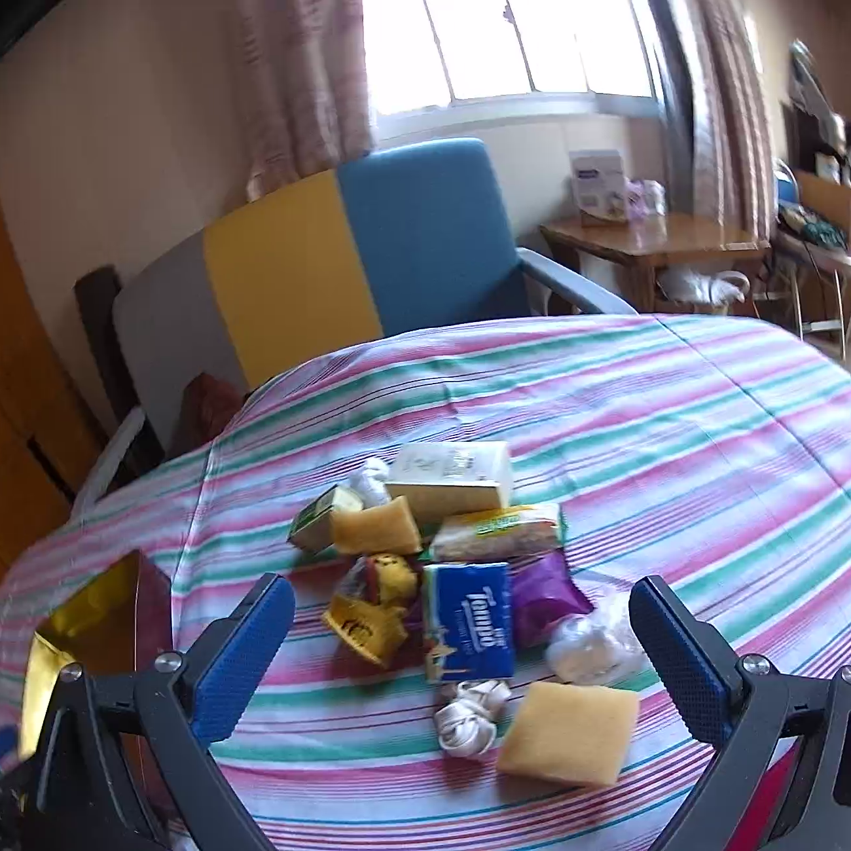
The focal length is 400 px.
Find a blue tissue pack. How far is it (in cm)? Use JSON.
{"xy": [467, 619], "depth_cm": 22.9}
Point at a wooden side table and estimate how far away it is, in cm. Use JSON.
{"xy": [653, 241], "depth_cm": 81.4}
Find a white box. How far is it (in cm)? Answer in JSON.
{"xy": [457, 481], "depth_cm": 31.6}
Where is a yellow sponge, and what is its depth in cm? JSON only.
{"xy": [568, 732], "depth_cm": 16.9}
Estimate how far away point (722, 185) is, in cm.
93.9
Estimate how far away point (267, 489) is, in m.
0.431
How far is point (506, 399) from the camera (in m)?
0.462
